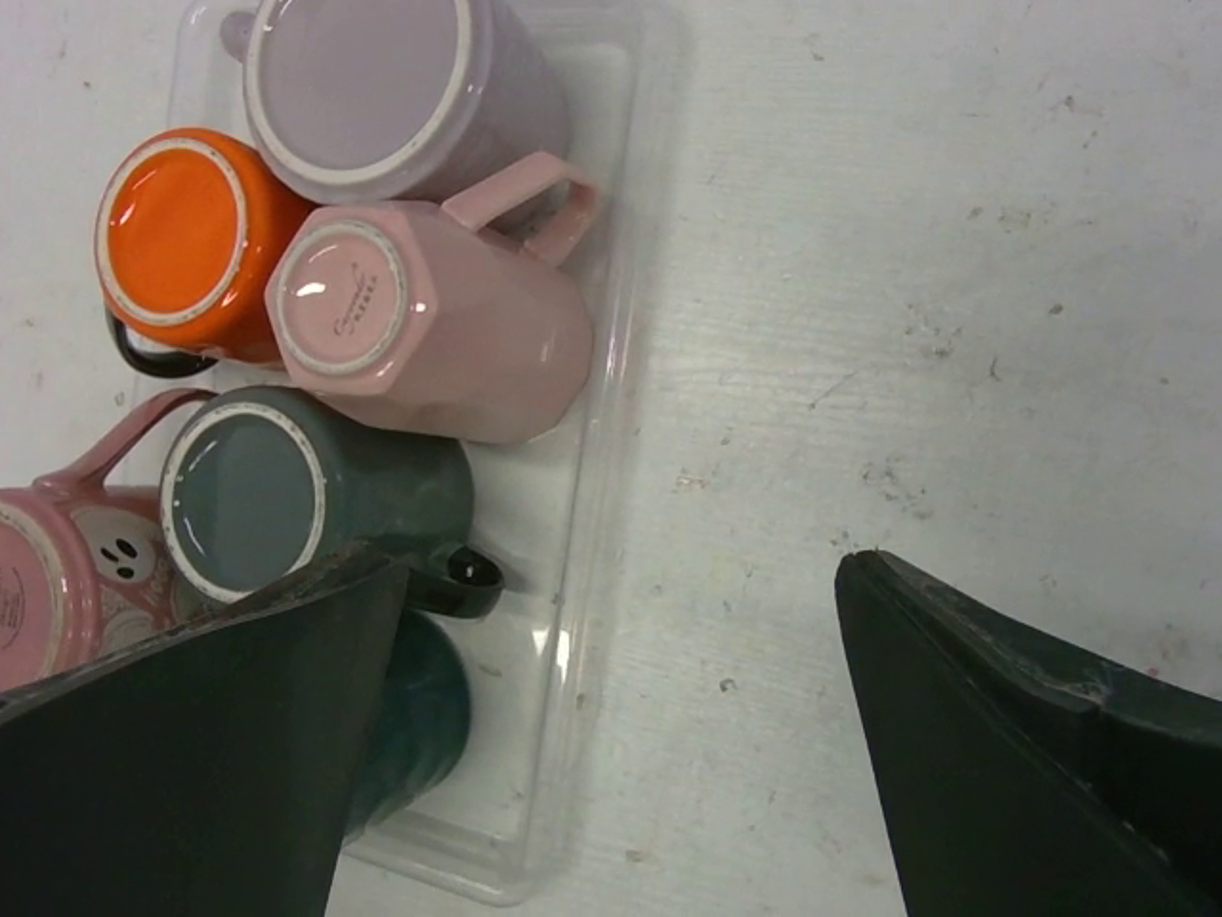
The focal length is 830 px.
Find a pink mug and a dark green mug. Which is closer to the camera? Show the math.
Pink mug: pixel (430, 319), depth ~ 24.6 cm
Dark green mug: pixel (294, 482), depth ~ 28.3 cm
Depths: 24.6 < 28.3
Answer: pink mug
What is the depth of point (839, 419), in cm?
31.6
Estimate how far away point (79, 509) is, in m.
0.289
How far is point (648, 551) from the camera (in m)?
0.338
